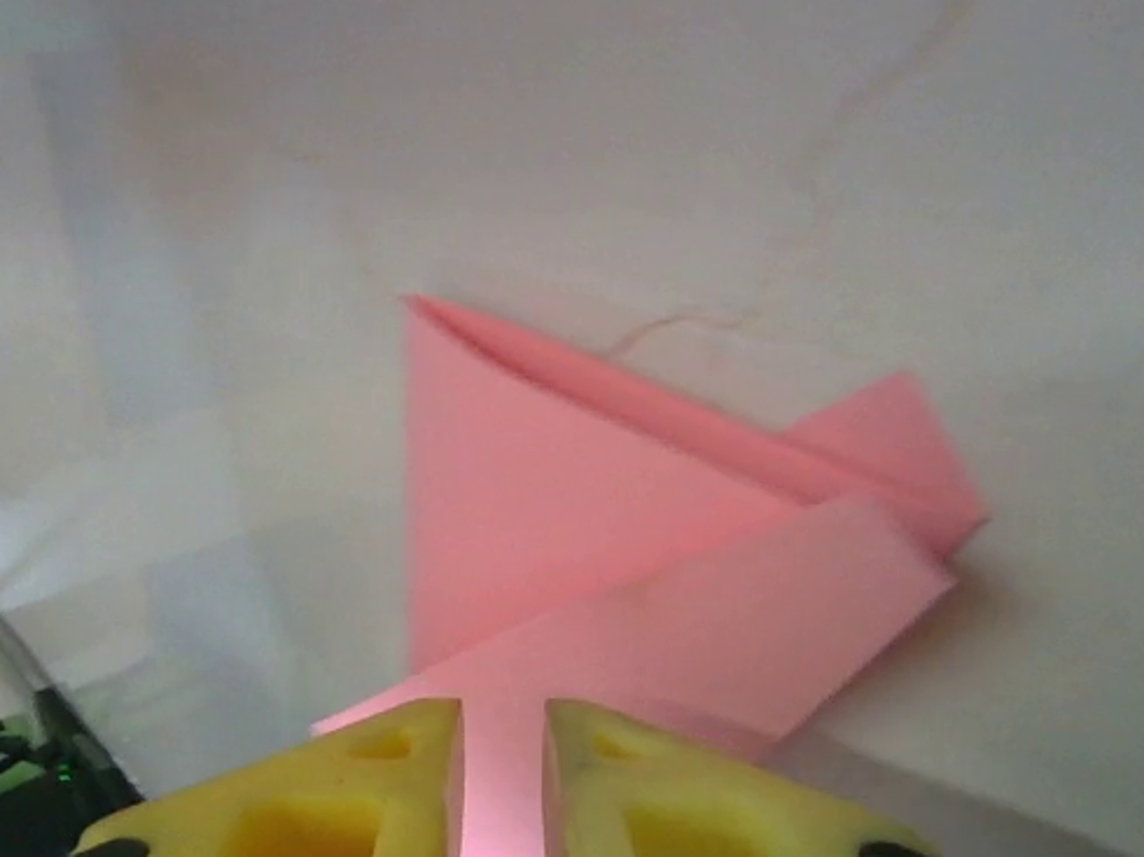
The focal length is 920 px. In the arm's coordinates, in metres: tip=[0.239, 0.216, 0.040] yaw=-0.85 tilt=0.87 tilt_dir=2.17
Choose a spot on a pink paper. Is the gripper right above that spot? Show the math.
Pink paper: at (741, 636)
Spot straight below the gripper: (701, 624)
Gap right in the image ≈ 0.006 m
Gap up in the image ≈ 0.002 m
Image right, in the arm's axes = (cos(yaw), sin(yaw)) = (cos(-0.85), sin(-0.85)) = (0.660, -0.751)
Image up, in the arm's axes = (-sin(yaw), cos(yaw)) = (0.751, 0.660)
Move = gap right × image right + gap up × image up = 0.006 × (0.660, -0.751) + 0.002 × (0.751, 0.660) = (0.005, -0.003) m
Target = tip + move = (0.239, 0.216) + (0.005, -0.003) = (0.244, 0.213) m
Length of the move = √(0.005² + (-0.003)²) = 0.006 m
Lined up (within 0.02 m)? 0.006 < 0.02, so yes
